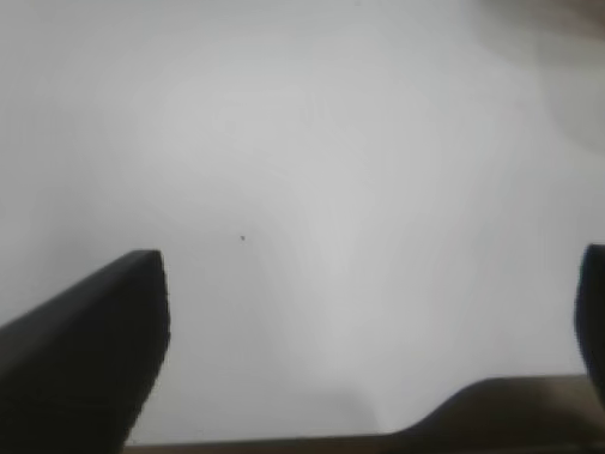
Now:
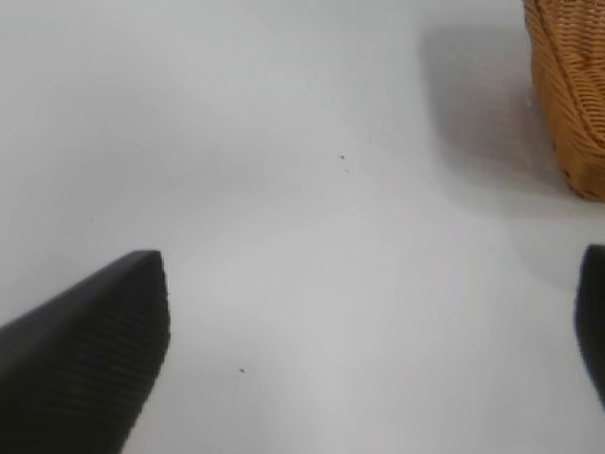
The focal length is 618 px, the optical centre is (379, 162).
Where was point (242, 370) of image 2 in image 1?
[243, 237]
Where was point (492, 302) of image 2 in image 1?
[519, 167]
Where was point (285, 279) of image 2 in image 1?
[288, 135]
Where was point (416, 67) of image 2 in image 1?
out of view
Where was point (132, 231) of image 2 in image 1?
[111, 73]
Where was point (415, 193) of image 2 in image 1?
[439, 34]
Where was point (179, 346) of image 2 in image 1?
[173, 208]
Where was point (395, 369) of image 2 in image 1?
[408, 238]
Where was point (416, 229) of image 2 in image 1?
[438, 79]
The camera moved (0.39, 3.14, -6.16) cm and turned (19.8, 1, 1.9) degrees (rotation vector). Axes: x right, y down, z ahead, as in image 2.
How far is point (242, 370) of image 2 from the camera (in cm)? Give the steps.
In image 1: (243, 237)
Lens distortion: small
Corrected for the turn = (243, 237) rotated by (-19.8, -1, -1.9) degrees = (222, 479)
Disparity in y = 479 - 370 = 109 px
Pixels from centre = 479 - 162 = 317 px
Depth = (focal length × move down - pixels from centre × move ahead) / disparity = (618 × 3.14 - 317 × (-6.16)) / 109 = (1940.52 - (-1952.72)) / 109 = 3893.24 / 109 = 35.7 cm
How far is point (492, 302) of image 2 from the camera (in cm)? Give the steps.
In image 1: (519, 167)
Lens distortion: small
Corrected for the turn = (519, 167) rotated by (-19.8, -1, -1.9) degrees = (520, 385)
Disparity in y = 385 - 302 = 83 px
Pixels from centre = 385 - 162 = 223 px
Depth = (focal length × move down - pixels from centre × move ahead) / disparity = (618 × 3.14 - 223 × (-6.16)) / 83 = (1940.52 - (-1373.68)) / 83 = 3314.2 / 83 = 39.9 cm
